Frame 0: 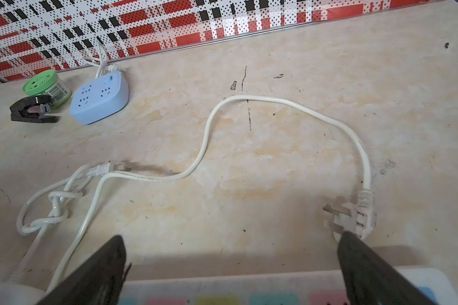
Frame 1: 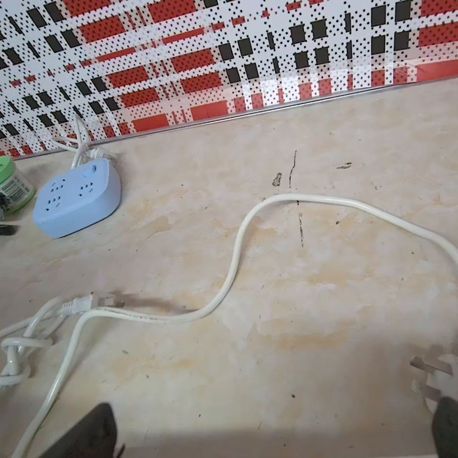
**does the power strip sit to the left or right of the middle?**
left

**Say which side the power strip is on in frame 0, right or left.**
left

